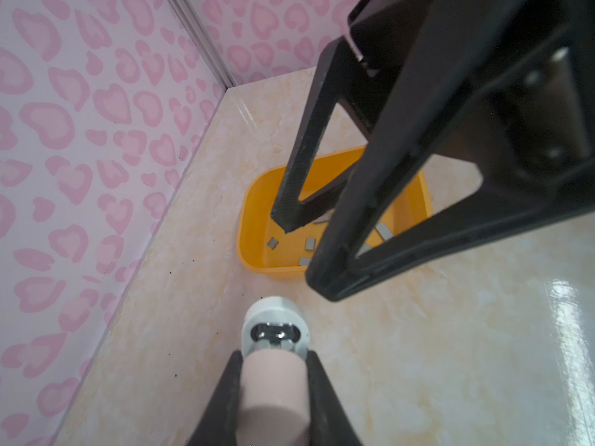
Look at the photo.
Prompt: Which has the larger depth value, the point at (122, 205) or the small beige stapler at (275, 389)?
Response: The point at (122, 205).

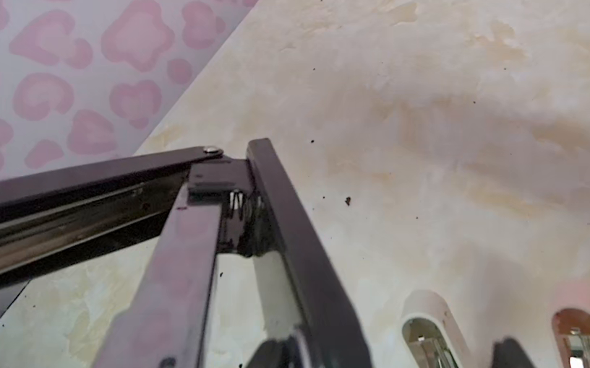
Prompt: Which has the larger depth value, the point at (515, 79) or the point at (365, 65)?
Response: The point at (365, 65).

